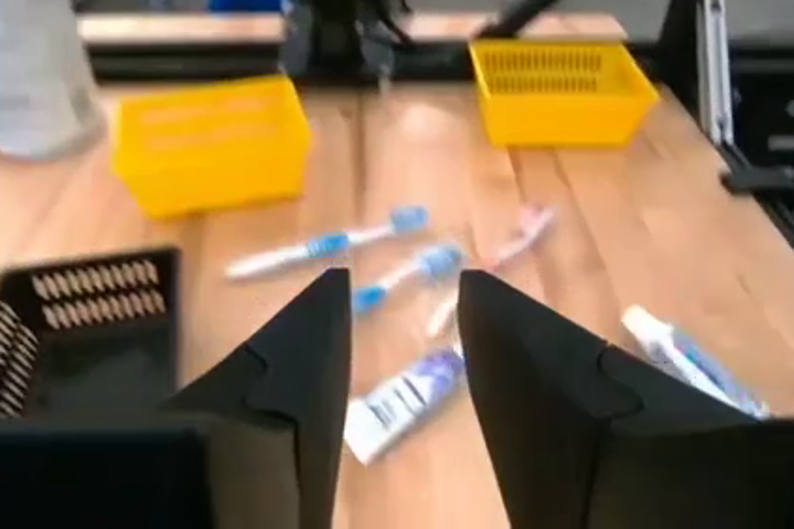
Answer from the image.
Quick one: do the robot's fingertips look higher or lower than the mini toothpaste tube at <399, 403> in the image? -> higher
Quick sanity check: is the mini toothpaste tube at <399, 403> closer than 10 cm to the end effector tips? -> nope
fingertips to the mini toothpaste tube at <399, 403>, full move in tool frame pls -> 1.6 cm right, 17.4 cm down and 18.8 cm forward
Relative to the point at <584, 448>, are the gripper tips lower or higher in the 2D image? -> higher
